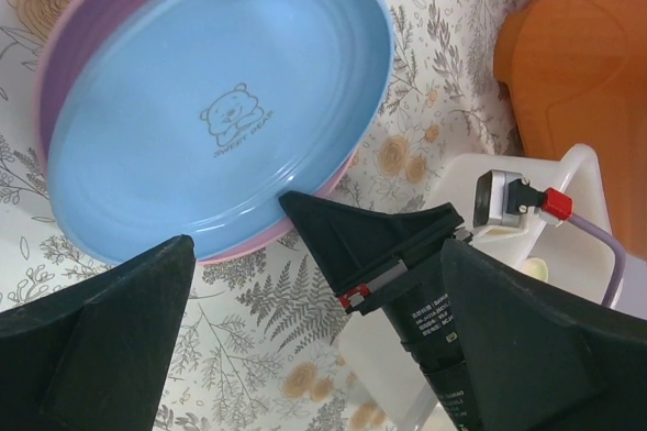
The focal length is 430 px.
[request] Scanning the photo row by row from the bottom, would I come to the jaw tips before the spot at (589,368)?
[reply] no
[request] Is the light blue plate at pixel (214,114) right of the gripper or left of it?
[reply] left
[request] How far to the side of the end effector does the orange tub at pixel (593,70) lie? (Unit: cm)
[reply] right 23.9 centimetres
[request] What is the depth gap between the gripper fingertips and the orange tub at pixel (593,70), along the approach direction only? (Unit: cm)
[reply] 24.3 centimetres
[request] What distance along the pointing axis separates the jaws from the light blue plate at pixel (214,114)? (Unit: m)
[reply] 0.101 metres
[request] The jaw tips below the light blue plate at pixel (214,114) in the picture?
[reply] yes
